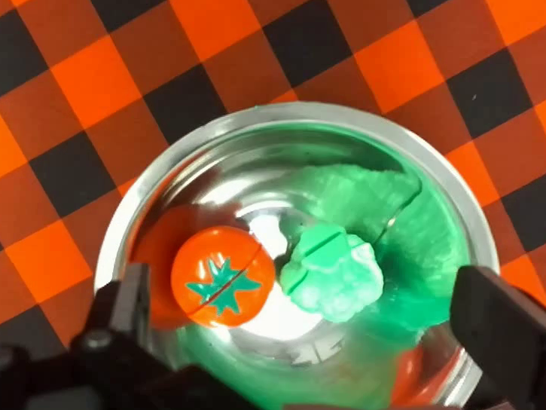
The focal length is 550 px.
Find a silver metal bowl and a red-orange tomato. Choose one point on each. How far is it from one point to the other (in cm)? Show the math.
Silver metal bowl: pixel (215, 172), depth ~ 30.1 cm
Red-orange tomato: pixel (222, 268), depth ~ 31.6 cm
Gap in the image plane ~ 5.4 cm
Depth gap = 31.6 - 30.1 = 1.5 cm
Straight-line distance = sqrt(gap in the image plane**2 + depth gap**2) = sqrt(5.4**2 + 1.5**2) = 5.6 cm
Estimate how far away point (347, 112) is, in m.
0.262
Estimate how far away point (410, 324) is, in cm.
30.8
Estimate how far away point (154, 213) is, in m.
0.295
